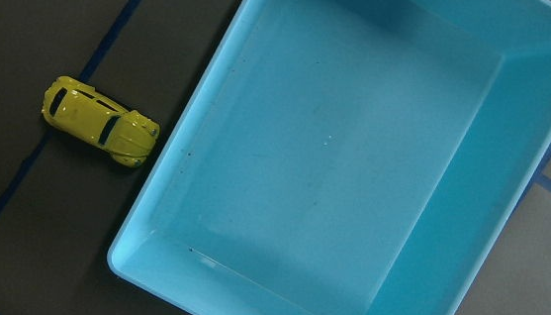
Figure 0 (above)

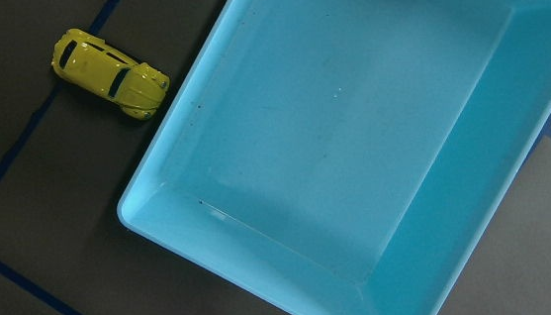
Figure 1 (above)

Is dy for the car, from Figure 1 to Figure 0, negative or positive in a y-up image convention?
Negative.

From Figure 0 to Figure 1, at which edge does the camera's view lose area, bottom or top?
Top.

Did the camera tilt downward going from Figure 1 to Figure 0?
No.

